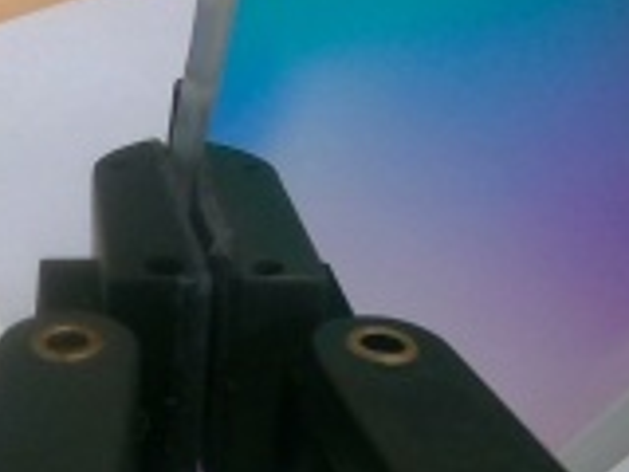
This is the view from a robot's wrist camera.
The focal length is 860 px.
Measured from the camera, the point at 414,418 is 7.3 centimeters away.
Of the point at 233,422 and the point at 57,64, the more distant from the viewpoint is the point at 57,64.
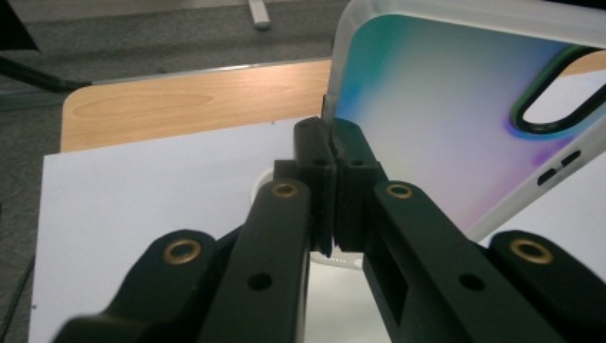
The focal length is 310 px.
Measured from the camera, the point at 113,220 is 24.6 centimeters away.
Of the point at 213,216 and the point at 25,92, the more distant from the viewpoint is the point at 25,92.
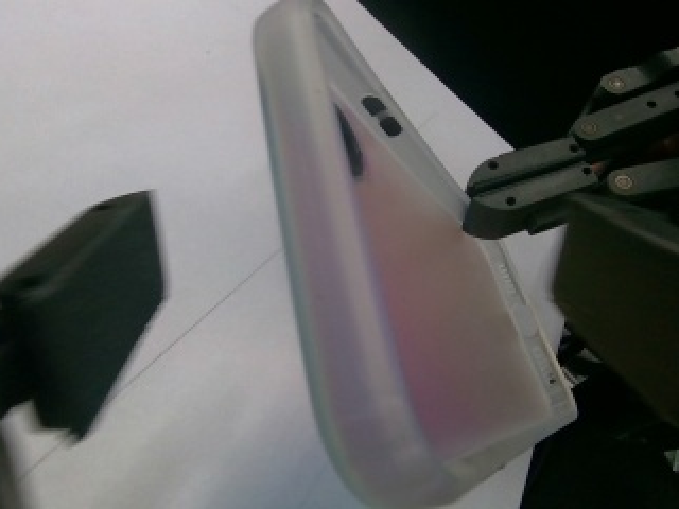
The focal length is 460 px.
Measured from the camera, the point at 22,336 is 6.4 centimeters away.
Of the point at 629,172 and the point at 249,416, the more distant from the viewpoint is the point at 249,416.
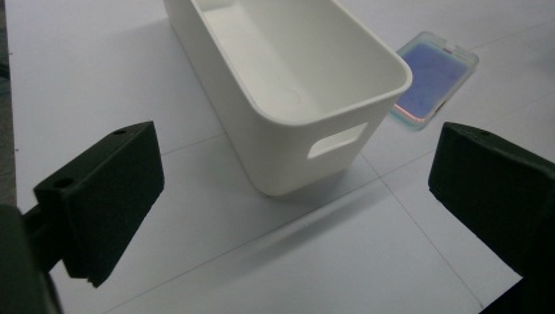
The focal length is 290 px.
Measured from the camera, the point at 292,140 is 14.3 centimeters away.
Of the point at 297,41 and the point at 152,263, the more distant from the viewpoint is the point at 297,41.
